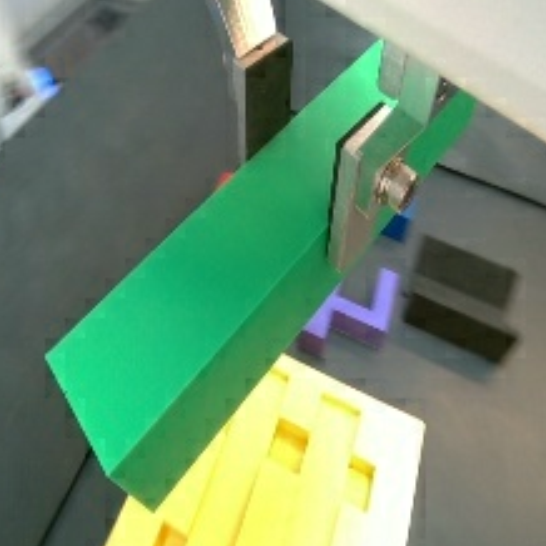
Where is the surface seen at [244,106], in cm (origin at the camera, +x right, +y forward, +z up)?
(-1.1, 14.9, 4.7)

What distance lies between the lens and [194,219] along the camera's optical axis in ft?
0.48

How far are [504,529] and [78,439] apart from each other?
16.76 inches

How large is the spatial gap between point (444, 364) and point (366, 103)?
34.9 centimetres

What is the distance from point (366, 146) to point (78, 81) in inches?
16.49

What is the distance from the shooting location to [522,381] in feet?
1.45

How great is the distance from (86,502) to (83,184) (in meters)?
0.25

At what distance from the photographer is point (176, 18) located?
0.54m

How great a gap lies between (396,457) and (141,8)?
492 millimetres

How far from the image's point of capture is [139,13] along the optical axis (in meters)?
0.50

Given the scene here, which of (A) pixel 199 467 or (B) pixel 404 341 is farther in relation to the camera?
(B) pixel 404 341

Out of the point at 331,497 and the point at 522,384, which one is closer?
the point at 331,497

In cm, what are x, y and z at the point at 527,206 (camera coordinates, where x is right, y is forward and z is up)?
(37.6, 57.1, 7.4)

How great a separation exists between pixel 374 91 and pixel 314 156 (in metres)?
0.04

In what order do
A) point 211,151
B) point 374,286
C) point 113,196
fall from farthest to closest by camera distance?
point 211,151, point 374,286, point 113,196

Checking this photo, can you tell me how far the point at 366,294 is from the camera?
1.639 feet

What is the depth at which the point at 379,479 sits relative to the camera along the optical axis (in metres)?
0.34

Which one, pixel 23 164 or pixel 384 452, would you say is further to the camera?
pixel 23 164

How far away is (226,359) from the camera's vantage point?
129 mm

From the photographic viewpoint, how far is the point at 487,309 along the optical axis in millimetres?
481

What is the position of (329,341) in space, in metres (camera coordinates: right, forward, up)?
(0.067, 0.467, -0.062)

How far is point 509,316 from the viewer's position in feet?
1.58

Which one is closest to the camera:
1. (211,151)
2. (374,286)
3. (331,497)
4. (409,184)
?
(409,184)
